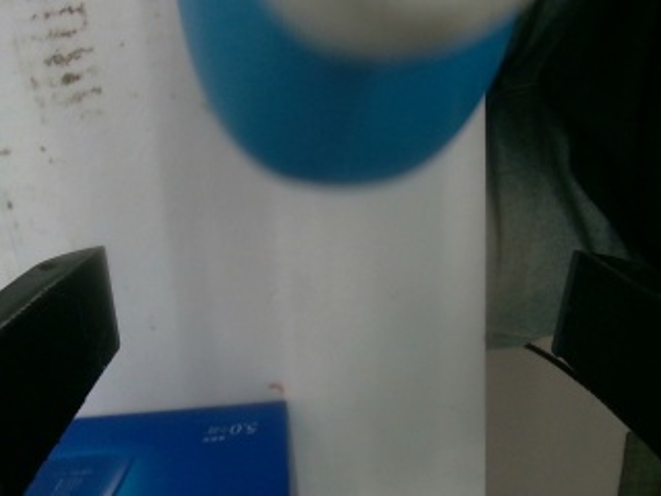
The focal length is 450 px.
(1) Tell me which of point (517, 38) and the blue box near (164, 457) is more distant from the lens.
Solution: Point (517, 38)
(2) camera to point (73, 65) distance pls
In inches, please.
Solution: 9.5 in
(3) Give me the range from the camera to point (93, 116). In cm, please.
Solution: 25.0 cm
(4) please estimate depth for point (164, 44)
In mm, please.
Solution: 245 mm
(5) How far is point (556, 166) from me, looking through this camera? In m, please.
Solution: 0.391 m
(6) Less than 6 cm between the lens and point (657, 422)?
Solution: No
